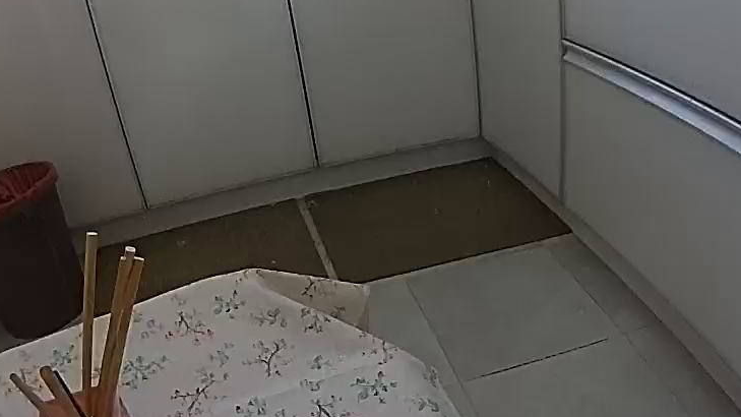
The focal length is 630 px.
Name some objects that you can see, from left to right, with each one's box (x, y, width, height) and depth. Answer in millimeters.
- brown floor mat: [96, 201, 228, 112]; 1361 mm
- brown floor mat: [307, 159, 261, 124]; 1314 mm

